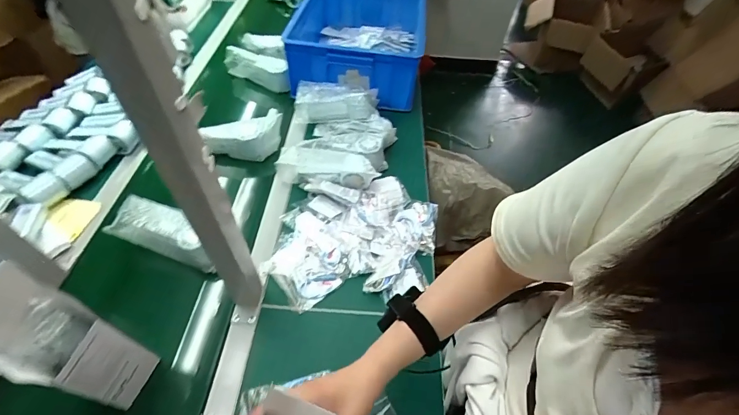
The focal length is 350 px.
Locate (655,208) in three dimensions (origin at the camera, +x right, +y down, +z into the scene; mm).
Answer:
(149, 0, 184)

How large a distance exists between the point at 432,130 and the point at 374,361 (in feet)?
5.76

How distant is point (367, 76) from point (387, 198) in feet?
1.10

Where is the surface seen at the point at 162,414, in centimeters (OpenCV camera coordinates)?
(-41.0, 41.0, 69.8)

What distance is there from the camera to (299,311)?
0.59 m

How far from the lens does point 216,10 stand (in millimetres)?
1409

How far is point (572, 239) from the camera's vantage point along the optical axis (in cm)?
23.0

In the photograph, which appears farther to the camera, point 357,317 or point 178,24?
point 178,24

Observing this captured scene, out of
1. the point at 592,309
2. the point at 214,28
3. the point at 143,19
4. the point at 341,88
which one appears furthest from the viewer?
the point at 214,28

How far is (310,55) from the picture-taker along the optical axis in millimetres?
860

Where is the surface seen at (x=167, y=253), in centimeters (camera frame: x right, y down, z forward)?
(-36.4, 8.3, 63.6)

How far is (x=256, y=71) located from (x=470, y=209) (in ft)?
2.78

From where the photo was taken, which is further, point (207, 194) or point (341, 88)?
point (341, 88)

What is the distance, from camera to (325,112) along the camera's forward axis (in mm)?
841

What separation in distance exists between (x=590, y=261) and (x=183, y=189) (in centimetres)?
37.2

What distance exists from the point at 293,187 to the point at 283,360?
332 millimetres

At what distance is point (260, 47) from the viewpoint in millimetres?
1105

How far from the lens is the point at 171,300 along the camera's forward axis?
714 millimetres

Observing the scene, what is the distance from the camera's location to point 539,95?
90.86 inches

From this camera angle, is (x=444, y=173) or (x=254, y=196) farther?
(x=444, y=173)

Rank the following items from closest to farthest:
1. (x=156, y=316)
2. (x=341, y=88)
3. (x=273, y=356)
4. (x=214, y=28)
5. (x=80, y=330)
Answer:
(x=80, y=330), (x=273, y=356), (x=156, y=316), (x=341, y=88), (x=214, y=28)

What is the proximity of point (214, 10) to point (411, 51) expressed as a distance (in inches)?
34.11

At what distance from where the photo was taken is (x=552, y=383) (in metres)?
0.24
